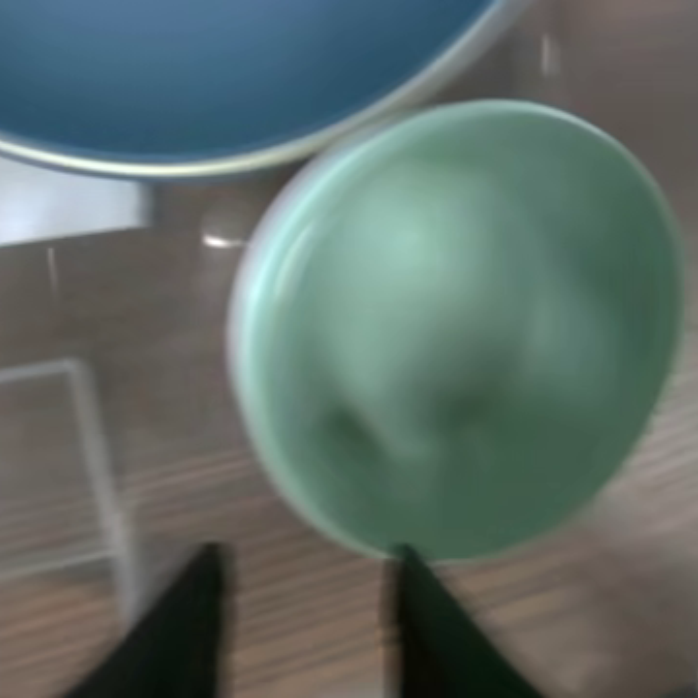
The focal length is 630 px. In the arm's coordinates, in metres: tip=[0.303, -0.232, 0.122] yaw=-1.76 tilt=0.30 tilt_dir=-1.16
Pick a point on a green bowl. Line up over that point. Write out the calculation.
Green bowl: pixel (456, 301)
Where the gripper would land: (242, 407)
Error right in the image ≈ 0.076 m
Error up in the image ≈ 0.017 m
Image right, in the arm's axes = (cos(yaw), sin(yaw)) = (cos(-1.76), sin(-1.76)) = (-0.188, -0.982)
Image up, in the arm's axes = (-sin(yaw), cos(yaw)) = (0.982, -0.188)
Move = error right × image right + error up × image up = 0.076 × (-0.188, -0.982) + 0.017 × (0.982, -0.188) = (0.002, -0.078) m
Target = tip + move = (0.303, -0.232) + (0.002, -0.078) = (0.305, -0.310) m
Distance to move = √(0.002² + (-0.078)²) = 0.078 m
Lined up to begin with (within 0.02 m)? 0.078 ≥ 0.02, so no
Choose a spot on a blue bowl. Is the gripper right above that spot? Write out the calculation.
Blue bowl: pixel (125, 88)
Where the gripper would land: (242, 407)
Error right in the image ≈ -0.024 m
Error up in the image ≈ 0.078 m
Image right, in the arm's axes = (cos(yaw), sin(yaw)) = (cos(-1.76), sin(-1.76)) = (-0.188, -0.982)
Image up, in the arm's axes = (-sin(yaw), cos(yaw)) = (0.982, -0.188)
Move = error right × image right + error up × image up = -0.024 × (-0.188, -0.982) + 0.078 × (0.982, -0.188) = (0.081, 0.009) m
Target = tip + move = (0.303, -0.232) + (0.081, 0.009) = (0.384, -0.223) m
Distance to move = √(0.081² + 0.009²) = 0.081 m
Lined up (within 0.02 m)? 0.081 ≥ 0.02, so no
